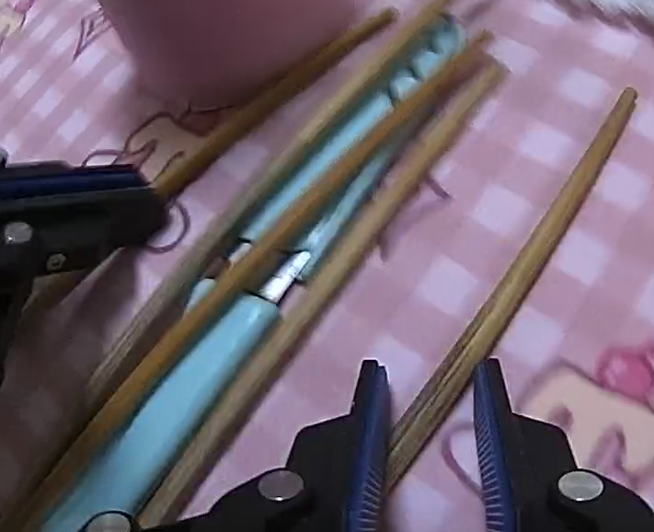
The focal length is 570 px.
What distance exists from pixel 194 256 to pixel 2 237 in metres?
0.052

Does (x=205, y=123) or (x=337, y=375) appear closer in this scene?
(x=337, y=375)

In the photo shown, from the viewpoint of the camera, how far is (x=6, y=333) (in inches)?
4.14

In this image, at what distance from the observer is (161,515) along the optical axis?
0.418 ft

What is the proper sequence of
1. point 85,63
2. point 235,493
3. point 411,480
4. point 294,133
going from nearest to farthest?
point 235,493 < point 411,480 < point 294,133 < point 85,63

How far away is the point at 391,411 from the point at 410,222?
49 mm

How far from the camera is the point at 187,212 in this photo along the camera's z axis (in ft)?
0.535

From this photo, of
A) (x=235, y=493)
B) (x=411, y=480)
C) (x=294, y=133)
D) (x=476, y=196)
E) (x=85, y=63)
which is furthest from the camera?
(x=85, y=63)

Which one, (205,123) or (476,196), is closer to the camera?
(476,196)

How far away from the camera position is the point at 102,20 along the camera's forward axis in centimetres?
21.5

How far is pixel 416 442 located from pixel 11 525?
0.392 ft

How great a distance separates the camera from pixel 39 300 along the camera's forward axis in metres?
0.165

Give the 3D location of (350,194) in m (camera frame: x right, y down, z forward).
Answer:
(0.006, -0.018, 0.147)

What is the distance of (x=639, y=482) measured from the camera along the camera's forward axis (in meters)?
0.107

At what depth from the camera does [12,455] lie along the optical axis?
0.480 feet

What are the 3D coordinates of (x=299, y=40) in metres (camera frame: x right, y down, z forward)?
(-0.010, -0.068, 0.164)

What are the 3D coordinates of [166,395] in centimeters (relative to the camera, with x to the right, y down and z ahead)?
(-4.1, 3.2, 13.7)

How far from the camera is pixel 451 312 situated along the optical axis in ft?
0.437

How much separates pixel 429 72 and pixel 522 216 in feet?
0.169

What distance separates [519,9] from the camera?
6.53 inches

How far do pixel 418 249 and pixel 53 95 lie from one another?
0.160 meters

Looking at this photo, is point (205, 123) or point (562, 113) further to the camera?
point (205, 123)

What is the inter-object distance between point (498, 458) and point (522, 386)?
3.9 centimetres
